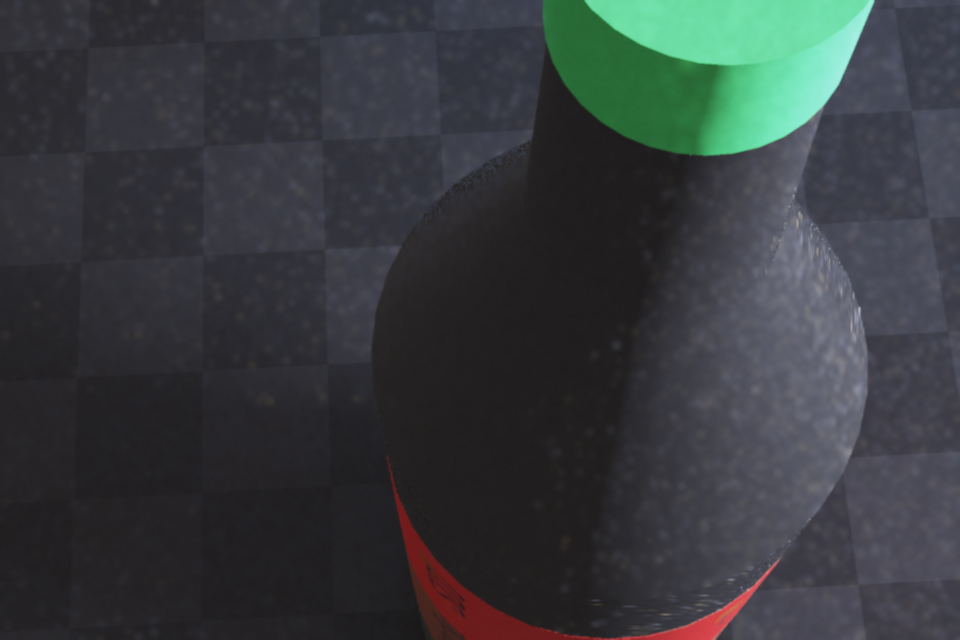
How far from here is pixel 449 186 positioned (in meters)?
0.464

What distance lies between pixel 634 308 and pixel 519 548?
57mm

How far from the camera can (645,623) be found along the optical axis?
25.8 cm

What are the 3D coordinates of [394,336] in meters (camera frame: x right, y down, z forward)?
(-0.013, 0.002, 0.240)

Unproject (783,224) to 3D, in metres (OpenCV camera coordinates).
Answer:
(0.035, -0.011, 0.185)

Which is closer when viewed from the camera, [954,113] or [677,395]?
[677,395]

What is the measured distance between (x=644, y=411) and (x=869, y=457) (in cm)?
24.6

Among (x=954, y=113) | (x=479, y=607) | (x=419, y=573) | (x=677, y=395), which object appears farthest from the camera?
(x=954, y=113)

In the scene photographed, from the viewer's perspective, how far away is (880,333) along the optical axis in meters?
0.448

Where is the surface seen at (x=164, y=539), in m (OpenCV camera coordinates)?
(-0.083, 0.058, 0.428)

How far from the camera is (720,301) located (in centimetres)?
19.0

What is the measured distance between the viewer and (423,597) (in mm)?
340

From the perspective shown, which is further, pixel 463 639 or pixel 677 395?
pixel 463 639

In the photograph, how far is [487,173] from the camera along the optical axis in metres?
0.231

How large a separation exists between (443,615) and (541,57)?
0.208 m

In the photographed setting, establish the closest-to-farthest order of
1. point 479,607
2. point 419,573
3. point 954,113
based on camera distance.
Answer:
point 479,607 → point 419,573 → point 954,113

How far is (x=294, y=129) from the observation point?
47.0cm

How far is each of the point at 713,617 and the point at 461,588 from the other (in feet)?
0.142

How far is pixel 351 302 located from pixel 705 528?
0.237m

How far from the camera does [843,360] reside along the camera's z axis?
0.763ft

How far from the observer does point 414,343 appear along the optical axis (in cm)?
23.3

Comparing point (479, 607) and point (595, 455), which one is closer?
point (595, 455)

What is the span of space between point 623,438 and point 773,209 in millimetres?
47
